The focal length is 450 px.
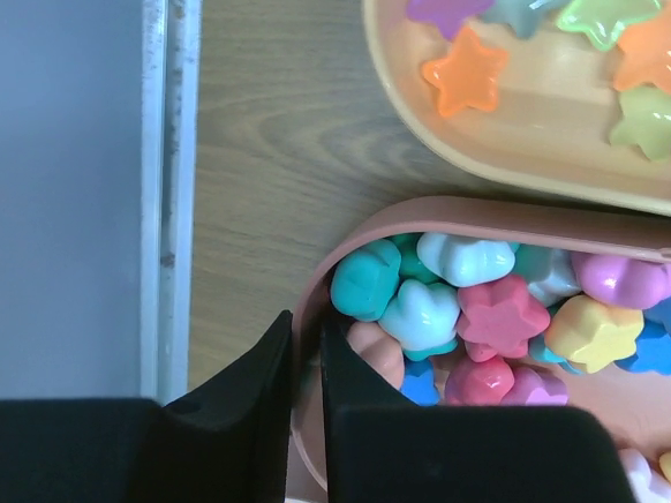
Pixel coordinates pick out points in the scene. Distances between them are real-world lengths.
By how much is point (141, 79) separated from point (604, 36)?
16.9 centimetres

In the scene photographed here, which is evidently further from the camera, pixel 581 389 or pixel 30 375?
pixel 30 375

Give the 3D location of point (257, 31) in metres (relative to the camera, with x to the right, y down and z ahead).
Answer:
(-0.025, -0.071, 0.147)

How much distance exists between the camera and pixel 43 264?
0.178 metres

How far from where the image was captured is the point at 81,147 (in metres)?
0.180

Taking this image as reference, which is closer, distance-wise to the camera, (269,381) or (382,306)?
(269,381)

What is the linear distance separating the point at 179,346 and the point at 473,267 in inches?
6.13

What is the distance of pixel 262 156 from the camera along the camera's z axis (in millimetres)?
160

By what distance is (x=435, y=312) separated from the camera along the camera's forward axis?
0.127m

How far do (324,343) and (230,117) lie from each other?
0.090 meters

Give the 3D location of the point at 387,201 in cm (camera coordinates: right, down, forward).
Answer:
(1.7, -1.7, 15.2)

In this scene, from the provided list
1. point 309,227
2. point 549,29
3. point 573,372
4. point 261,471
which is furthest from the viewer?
point 309,227

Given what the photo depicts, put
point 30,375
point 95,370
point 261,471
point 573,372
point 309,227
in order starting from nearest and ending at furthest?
1. point 261,471
2. point 573,372
3. point 309,227
4. point 30,375
5. point 95,370

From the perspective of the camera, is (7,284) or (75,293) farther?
(75,293)

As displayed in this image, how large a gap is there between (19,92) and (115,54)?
0.138 feet

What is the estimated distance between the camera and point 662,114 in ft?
0.379

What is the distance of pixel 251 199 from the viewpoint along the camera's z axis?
0.167 metres

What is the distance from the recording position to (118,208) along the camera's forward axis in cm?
20.4

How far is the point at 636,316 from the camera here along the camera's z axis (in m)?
0.119

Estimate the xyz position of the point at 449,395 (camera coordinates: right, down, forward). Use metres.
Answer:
(0.036, 0.046, 0.142)

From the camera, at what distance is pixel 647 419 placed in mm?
143

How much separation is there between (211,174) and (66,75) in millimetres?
65

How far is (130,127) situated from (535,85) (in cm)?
16.1
